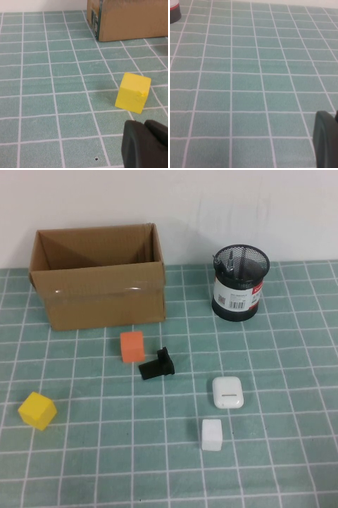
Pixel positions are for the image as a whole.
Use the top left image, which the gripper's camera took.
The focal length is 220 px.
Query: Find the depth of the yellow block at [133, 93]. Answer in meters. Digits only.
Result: 0.277
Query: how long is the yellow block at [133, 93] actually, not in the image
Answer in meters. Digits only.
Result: 0.049
